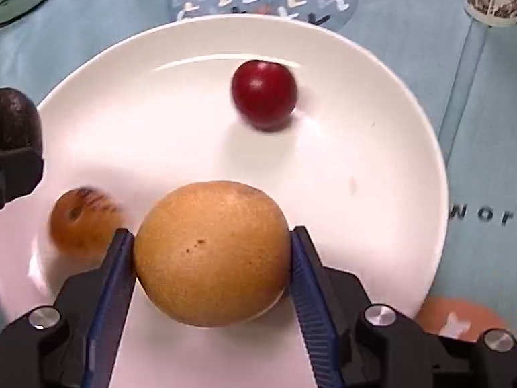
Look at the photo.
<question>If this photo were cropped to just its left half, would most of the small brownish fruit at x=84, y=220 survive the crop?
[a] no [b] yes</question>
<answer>[b]</answer>
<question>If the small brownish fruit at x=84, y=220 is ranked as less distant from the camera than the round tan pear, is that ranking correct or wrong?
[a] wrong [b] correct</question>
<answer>[a]</answer>
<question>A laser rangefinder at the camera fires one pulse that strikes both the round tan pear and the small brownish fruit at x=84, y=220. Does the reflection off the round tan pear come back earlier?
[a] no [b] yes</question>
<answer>[b]</answer>
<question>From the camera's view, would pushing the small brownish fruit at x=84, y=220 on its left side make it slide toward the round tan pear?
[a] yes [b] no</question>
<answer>[a]</answer>
